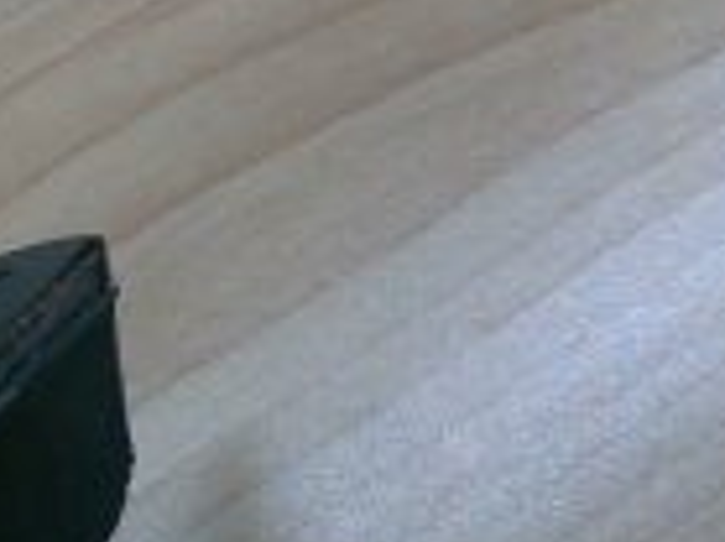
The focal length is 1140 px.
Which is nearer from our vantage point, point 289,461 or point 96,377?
point 96,377

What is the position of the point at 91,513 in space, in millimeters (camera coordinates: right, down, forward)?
(-22, 20, 95)

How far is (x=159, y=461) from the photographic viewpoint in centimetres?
12.5

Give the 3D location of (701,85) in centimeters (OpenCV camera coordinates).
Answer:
(4.1, -2.2, 13.4)

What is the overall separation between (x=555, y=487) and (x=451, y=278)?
0.027 metres

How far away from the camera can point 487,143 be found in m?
0.135

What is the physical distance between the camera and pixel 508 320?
125mm

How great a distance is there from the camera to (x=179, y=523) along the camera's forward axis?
12.1 cm

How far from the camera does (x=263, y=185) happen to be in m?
0.137

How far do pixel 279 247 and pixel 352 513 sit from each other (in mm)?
32

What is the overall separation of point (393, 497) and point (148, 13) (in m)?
0.071

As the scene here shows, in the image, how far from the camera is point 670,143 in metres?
0.132

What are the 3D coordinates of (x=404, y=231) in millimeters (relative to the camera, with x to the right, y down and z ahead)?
(5, -4, 131)

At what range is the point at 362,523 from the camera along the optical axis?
11.9 cm

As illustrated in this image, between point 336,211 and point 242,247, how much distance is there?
0.012m

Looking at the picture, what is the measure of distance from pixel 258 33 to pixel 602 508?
7.3 centimetres

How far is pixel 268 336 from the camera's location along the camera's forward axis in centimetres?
12.9

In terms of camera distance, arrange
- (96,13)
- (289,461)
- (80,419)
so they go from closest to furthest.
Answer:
(80,419) < (289,461) < (96,13)

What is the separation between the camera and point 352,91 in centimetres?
14.0

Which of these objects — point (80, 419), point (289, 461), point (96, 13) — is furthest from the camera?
point (96, 13)

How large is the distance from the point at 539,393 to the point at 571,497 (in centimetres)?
1.2

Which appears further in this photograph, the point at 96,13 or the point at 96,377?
the point at 96,13
